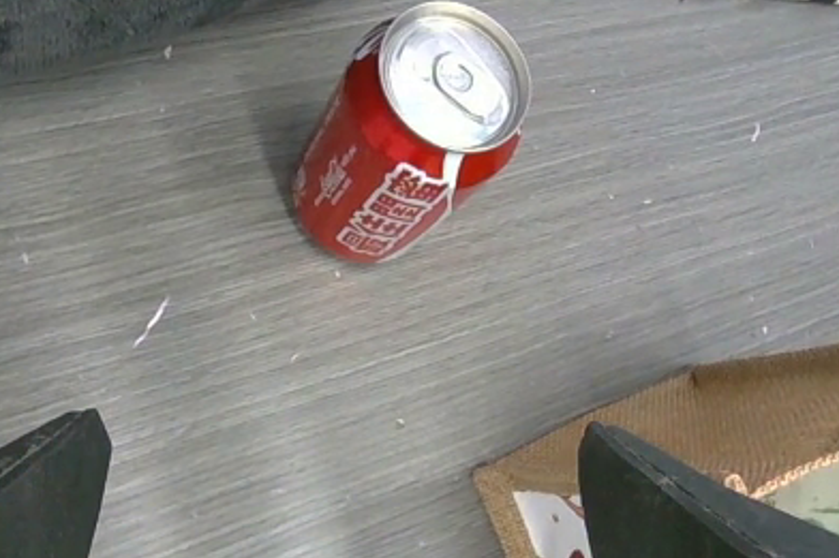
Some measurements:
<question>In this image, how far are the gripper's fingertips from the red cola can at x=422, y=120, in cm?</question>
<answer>about 14.9 cm</answer>
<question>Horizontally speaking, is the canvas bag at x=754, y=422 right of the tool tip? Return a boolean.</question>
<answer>true</answer>
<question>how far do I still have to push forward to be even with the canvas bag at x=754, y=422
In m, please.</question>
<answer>about 0.096 m</answer>
